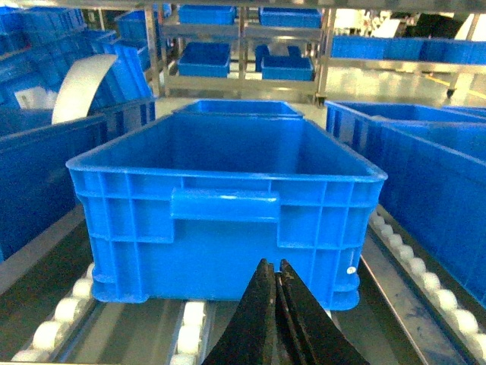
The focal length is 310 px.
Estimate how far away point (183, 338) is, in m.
0.309
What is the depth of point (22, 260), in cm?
38.8
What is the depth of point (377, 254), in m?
0.431
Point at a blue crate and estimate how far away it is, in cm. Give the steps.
Position in the image: (191, 198)
Edges: (83, 205), (368, 215)
Size in pixels = √((368 - 83)² + (215 - 205)²) = 285 px
Actual size ≈ 28.2 cm
Distance from the camera = focal length × actual size / size in pixels = 310 × 28.2 / 285 = 30.7 cm
